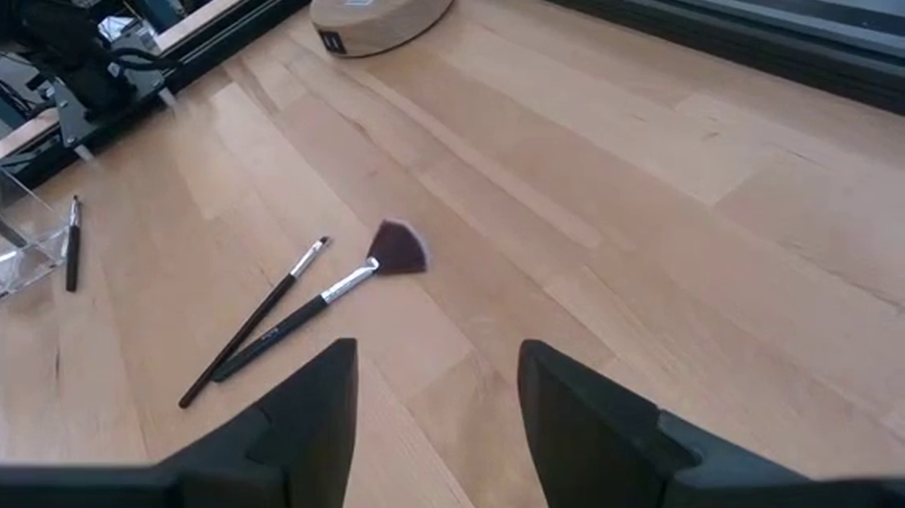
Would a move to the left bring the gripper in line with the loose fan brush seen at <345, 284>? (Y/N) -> Y
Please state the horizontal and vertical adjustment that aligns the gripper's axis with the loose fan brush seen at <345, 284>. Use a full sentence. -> Aligning the claw with the loose fan brush seen at <345, 284> in the tool frame takes 1.5 in to the left and 2.2 in down.
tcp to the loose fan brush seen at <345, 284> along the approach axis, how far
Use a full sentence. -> The approach depth from the fingertips to the loose fan brush seen at <345, 284> is about 8.2 in.
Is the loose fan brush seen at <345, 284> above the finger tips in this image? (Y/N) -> Y.
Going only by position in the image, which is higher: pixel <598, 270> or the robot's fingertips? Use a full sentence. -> In the image, pixel <598, 270> appears higher than the robot's fingertips.
